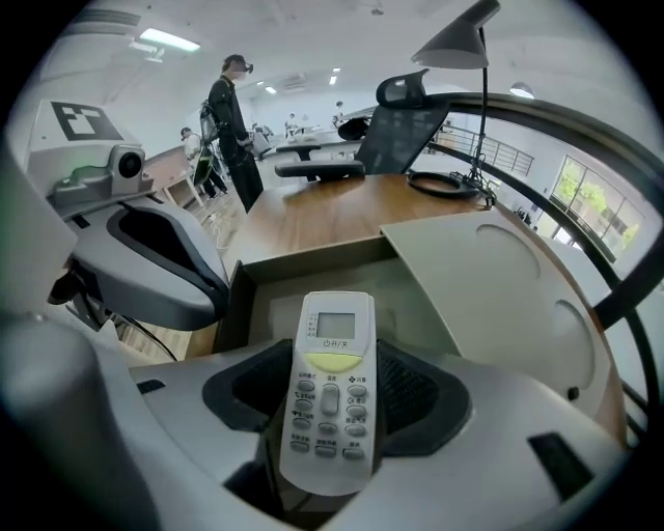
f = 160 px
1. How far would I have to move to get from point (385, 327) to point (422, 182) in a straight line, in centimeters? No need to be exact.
37 cm
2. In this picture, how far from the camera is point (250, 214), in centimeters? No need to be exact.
29 cm
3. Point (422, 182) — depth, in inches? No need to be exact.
13 in
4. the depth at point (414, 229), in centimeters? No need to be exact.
13 cm
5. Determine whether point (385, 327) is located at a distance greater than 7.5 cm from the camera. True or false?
True
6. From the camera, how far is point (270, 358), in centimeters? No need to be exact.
6 cm
